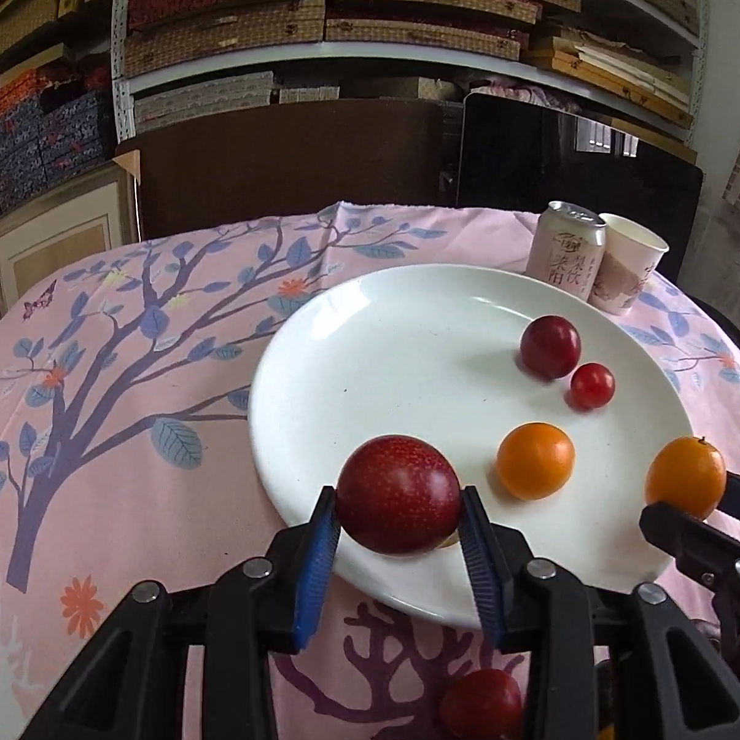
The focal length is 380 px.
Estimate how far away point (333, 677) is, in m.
0.121
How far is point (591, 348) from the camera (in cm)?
25.2
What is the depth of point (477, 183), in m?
0.865
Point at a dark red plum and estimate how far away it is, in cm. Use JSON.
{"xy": [398, 495], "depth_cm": 10.2}
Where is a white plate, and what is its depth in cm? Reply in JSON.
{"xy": [403, 295], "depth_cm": 27.1}
